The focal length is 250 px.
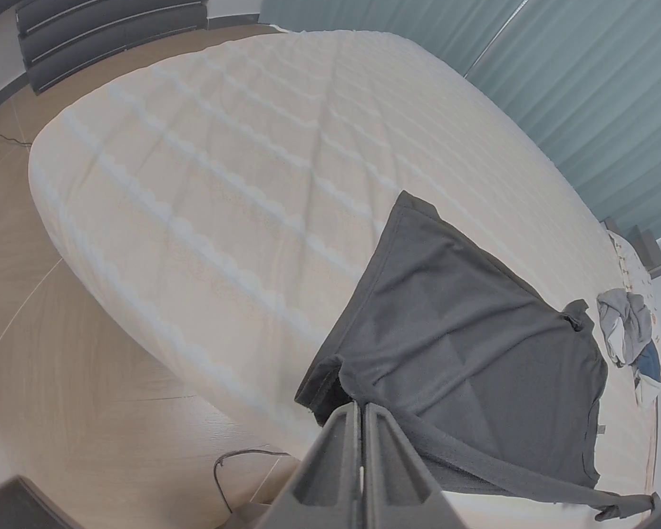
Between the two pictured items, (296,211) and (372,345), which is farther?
(296,211)

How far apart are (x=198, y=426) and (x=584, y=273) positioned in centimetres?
108.7

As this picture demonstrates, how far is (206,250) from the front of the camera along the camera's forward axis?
217 mm

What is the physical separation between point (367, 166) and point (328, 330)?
0.23m

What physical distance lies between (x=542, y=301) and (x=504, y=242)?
12.9 cm

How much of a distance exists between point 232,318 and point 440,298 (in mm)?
217

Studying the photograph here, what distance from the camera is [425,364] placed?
0.730 feet

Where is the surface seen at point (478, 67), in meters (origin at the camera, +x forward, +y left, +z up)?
(1.048, -0.800, 1.154)

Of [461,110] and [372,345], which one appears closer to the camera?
[372,345]

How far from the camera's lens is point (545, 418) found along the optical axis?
0.784 feet

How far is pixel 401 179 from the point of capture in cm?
34.6

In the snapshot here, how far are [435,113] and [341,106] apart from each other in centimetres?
28.3

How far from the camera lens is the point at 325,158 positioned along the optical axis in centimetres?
31.6

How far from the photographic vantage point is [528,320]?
301mm

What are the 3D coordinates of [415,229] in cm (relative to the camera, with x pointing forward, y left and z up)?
(29.7, -10.5, 4.5)

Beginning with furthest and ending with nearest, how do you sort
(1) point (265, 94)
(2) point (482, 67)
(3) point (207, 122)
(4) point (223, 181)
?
(2) point (482, 67) > (1) point (265, 94) > (3) point (207, 122) > (4) point (223, 181)

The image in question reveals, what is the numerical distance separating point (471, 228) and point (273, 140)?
320 millimetres

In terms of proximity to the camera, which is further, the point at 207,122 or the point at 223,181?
the point at 207,122

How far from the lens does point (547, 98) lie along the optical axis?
917 mm

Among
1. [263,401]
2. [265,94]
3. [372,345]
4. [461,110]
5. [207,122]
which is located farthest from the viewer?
[461,110]

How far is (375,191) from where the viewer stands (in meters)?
0.32

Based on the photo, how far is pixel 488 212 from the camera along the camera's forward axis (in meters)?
0.40

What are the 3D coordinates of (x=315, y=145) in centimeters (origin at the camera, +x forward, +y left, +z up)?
(31.8, 2.3, 15.9)
